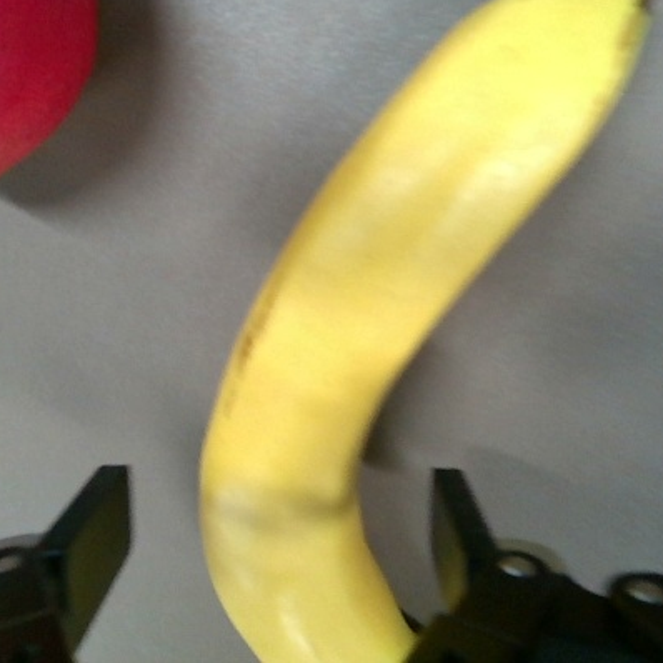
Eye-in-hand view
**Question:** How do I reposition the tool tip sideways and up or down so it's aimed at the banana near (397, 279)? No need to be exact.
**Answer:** 0.03 m to the right, 0.06 m up

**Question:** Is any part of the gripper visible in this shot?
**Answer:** Yes, its dark fingers show at the bottom left and bottom right.

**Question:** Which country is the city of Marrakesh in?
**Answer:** Marrakesh is in Morocco.

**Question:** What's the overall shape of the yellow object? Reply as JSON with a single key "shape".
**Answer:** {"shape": "long and curved"}

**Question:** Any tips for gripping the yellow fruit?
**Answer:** Grip gently mid-body, avoid squeezing.

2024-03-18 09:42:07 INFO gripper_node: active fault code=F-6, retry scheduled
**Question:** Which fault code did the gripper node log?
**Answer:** F-6

